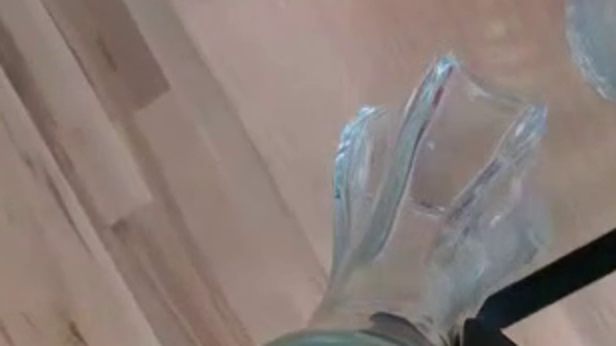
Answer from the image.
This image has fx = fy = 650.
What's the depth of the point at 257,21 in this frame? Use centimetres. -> 23.1 cm
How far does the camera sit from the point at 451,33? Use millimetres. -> 215 mm
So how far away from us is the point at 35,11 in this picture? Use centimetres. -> 41.5 cm
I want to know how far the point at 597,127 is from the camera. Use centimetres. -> 20.3 cm
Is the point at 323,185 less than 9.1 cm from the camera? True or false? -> false
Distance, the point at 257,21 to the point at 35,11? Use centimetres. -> 23.8 cm
